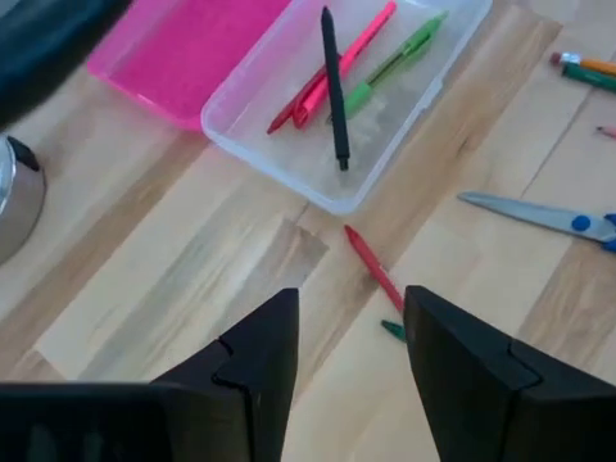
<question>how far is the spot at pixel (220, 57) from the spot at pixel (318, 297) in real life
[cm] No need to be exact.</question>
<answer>Estimated: 22 centimetres.</answer>
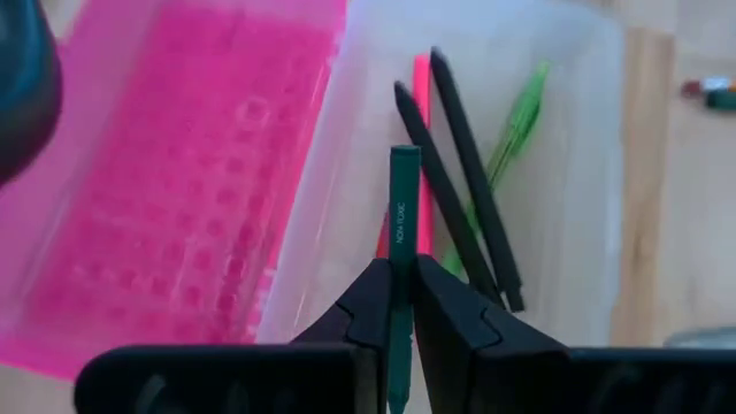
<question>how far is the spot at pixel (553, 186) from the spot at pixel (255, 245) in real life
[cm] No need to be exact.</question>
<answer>Estimated: 15 centimetres.</answer>
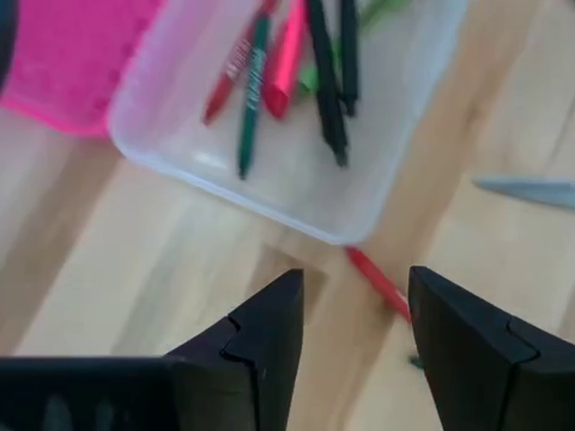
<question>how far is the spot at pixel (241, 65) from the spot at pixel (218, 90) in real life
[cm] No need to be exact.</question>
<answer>Estimated: 2 centimetres.</answer>
